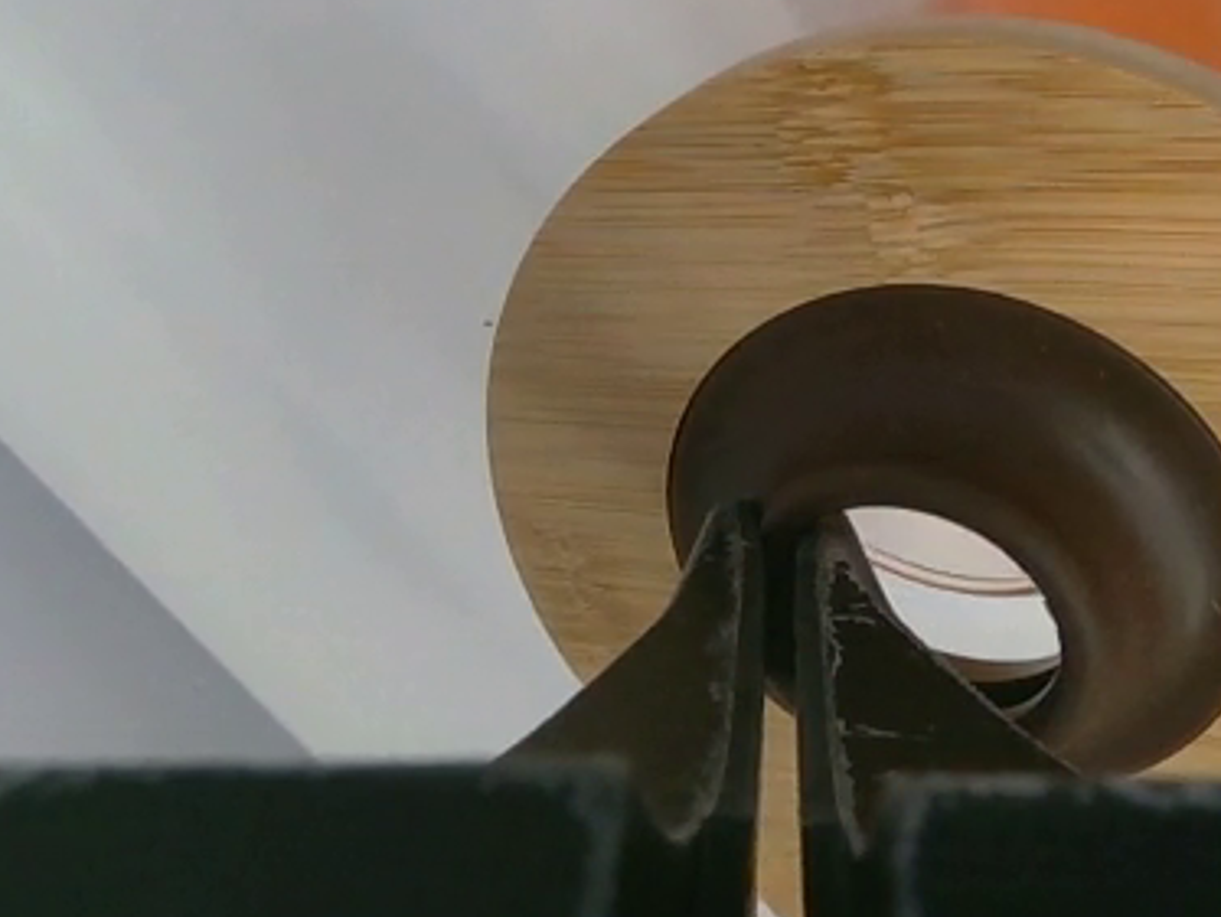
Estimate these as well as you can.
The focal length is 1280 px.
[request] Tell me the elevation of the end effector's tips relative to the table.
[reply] ~0.162 metres.
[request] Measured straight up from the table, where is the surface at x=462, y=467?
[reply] ~0.000 metres.
